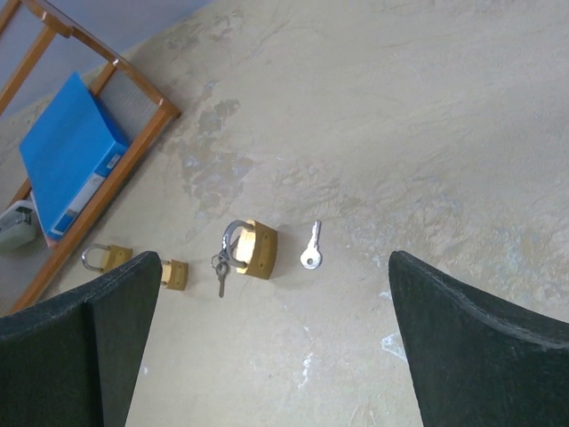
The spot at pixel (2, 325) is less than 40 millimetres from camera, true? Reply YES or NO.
NO

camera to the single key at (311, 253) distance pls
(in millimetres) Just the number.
347

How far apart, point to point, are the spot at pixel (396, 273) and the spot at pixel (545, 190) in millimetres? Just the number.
197

